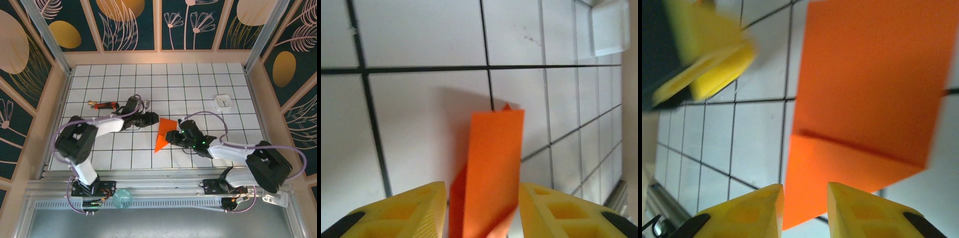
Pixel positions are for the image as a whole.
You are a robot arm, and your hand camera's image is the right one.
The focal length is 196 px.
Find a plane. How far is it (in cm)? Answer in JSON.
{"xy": [870, 99], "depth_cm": 13.9}
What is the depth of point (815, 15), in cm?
17.7
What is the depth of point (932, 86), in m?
0.11
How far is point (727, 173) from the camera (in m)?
0.27
